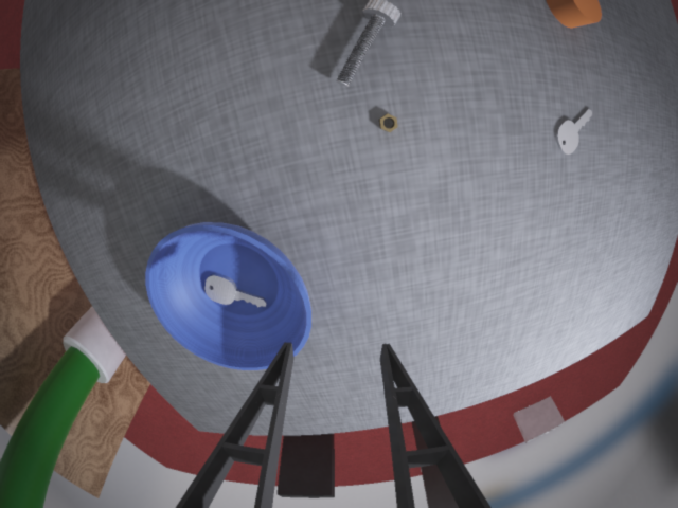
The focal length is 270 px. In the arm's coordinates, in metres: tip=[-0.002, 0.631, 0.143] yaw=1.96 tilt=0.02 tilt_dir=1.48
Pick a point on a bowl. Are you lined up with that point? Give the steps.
Bowl: at (237, 321)
Where the gripper would land: (336, 278)
Gap right in the picture ≈ -0.077 m
Gap up in the picture ≈ -0.037 m
Picture right, in the arm's axes = (cos(yaw), sin(yaw)) = (cos(1.96), sin(1.96)) = (-0.379, 0.925)
Picture up, in the arm's axes = (-sin(yaw), cos(yaw)) = (-0.925, -0.379)
Move = gap right · picture right + gap up · picture up = -0.077 · (-0.379, 0.925) + (-0.037) · (-0.925, -0.379) = (0.063, -0.057) m
Goal = tip + move = (-0.002, 0.631) + (0.063, -0.057) = (0.061, 0.574) m
Length of the move = √(0.063² + (-0.057)²) = 0.085 m
Lined up (within 0.02 m)? 0.085 ≥ 0.02, so no
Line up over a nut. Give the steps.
Nut: at (393, 120)
Where the gripper would land: (336, 278)
Gap right in the picture ≈ 0.030 m
Gap up in the picture ≈ 0.105 m
Picture right, in the arm's axes = (cos(yaw), sin(yaw)) = (cos(1.96), sin(1.96)) = (-0.379, 0.925)
Picture up, in the arm's axes = (-sin(yaw), cos(yaw)) = (-0.925, -0.379)
Move = gap right · picture right + gap up · picture up = 0.030 · (-0.379, 0.925) + 0.105 · (-0.925, -0.379) = (-0.108, -0.012) m
Goal = tip + move = (-0.002, 0.631) + (-0.108, -0.012) = (-0.110, 0.619) m
Length of the move = √((-0.108)² + (-0.012)²) = 0.109 m
Lined up to begin with (within 0.02 m)? 0.109 ≥ 0.02, so no
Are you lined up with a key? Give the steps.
Key: at (229, 291)
Where the gripper would land: (336, 278)
Gap right in the picture ≈ -0.078 m
Gap up in the picture ≈ -0.008 m
Picture right, in the arm's axes = (cos(yaw), sin(yaw)) = (cos(1.96), sin(1.96)) = (-0.379, 0.925)
Picture up, in the arm's axes = (-sin(yaw), cos(yaw)) = (-0.925, -0.379)
Move = gap right · picture right + gap up · picture up = -0.078 · (-0.379, 0.925) + (-0.008) · (-0.925, -0.379) = (0.037, -0.069) m
Goal = tip + move = (-0.002, 0.631) + (0.037, -0.069) = (0.035, 0.562) m
Length of the move = √(0.037² + (-0.069)²) = 0.078 m
Lined up (within 0.02 m)? 0.078 ≥ 0.02, so no
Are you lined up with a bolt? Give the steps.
Bolt: at (378, 17)
Where the gripper would land: (336, 278)
Gap right in the picture ≈ 0.020 m
Gap up in the picture ≈ 0.165 m
Picture right, in the arm's axes = (cos(yaw), sin(yaw)) = (cos(1.96), sin(1.96)) = (-0.379, 0.925)
Picture up, in the arm's axes = (-sin(yaw), cos(yaw)) = (-0.925, -0.379)
Move = gap right · picture right + gap up · picture up = 0.020 · (-0.379, 0.925) + 0.165 · (-0.925, -0.379) = (-0.160, -0.044) m
Goal = tip + move = (-0.002, 0.631) + (-0.160, -0.044) = (-0.162, 0.587) m
Length of the move = √((-0.160)² + (-0.044)²) = 0.166 m
Lined up (within 0.02 m)? 0.166 ≥ 0.02, so no
